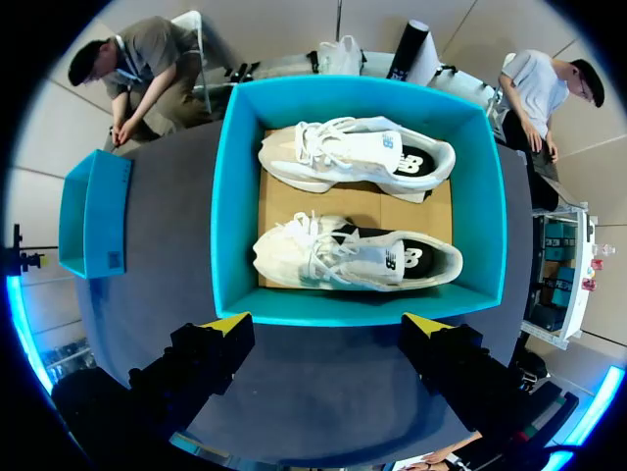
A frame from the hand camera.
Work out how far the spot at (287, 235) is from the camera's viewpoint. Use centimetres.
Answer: 26.6cm
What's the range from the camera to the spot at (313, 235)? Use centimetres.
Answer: 25.8cm
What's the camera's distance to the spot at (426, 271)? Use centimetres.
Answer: 28.4cm
